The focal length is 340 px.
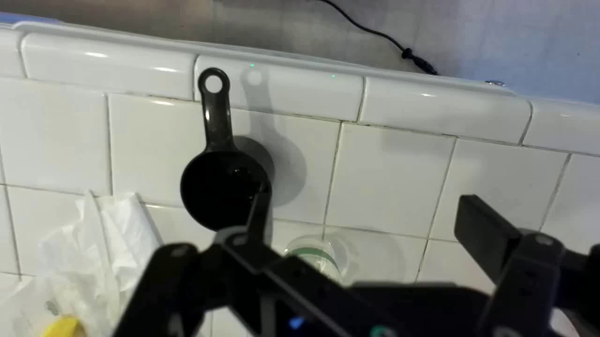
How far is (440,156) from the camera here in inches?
13.24

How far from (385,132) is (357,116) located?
3.2 cm

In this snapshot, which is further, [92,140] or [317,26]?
[317,26]

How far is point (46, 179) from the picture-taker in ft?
1.168

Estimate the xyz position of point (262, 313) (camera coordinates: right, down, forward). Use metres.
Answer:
(-0.011, 0.042, 0.099)

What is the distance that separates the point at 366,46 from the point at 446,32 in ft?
0.774

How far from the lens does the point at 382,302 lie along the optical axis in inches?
3.45

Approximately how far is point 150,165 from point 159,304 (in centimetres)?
28.9

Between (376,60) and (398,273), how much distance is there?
2.660 ft

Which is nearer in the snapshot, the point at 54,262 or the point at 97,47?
the point at 97,47

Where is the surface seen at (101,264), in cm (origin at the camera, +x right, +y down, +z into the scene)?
(-22.1, 10.5, 38.0)

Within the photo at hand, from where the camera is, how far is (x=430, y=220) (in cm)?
36.0

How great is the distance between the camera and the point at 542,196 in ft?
1.140

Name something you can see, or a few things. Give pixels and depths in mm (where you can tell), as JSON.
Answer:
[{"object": "black measuring cup", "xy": [218, 187], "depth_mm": 328}, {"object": "clear glass", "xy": [315, 260]}]

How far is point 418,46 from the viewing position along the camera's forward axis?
1036mm

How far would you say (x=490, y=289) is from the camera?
387 mm

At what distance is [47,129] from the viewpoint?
0.338m

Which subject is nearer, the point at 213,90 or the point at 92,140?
the point at 213,90
